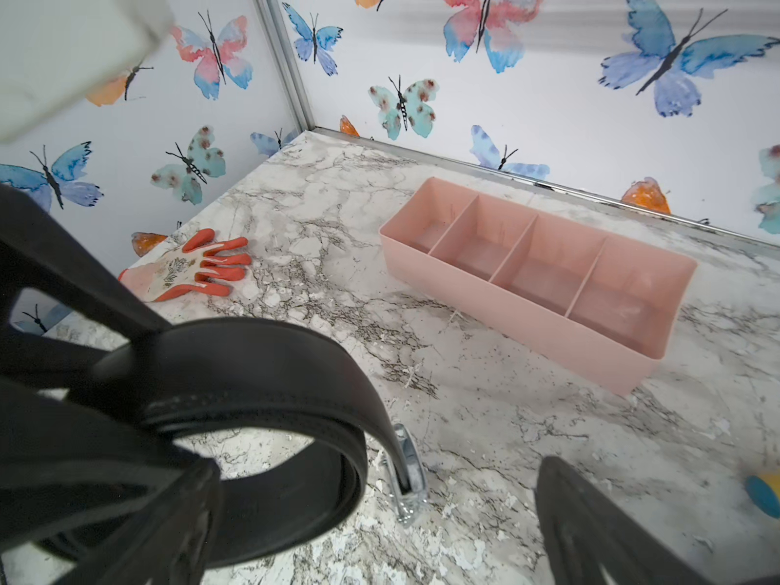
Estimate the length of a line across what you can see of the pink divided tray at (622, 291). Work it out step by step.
Real span ~ 13.6 cm
Edges: (506, 334), (550, 214)
Span in the image = sqrt((550 - 506)**2 + (334 - 214)**2) = 128 px
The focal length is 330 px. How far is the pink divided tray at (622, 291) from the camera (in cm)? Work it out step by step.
Depth = focal length * real span / span in the image = 330 * 13.6 / 128 = 35.1 cm
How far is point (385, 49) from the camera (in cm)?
54.6
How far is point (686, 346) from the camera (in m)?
0.320
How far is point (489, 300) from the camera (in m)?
0.337
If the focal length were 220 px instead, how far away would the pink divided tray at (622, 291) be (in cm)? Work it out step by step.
Depth = focal length * real span / span in the image = 220 * 13.6 / 128 = 23.4 cm
